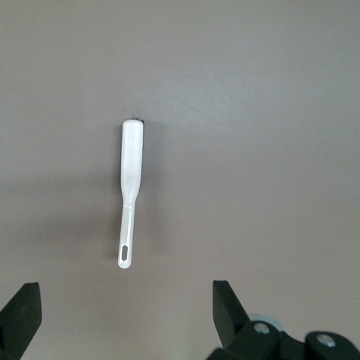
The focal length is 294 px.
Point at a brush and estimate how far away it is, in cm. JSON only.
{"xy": [129, 178], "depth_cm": 54.4}
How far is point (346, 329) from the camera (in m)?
0.65
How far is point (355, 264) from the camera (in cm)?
61.9
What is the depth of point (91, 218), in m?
0.61
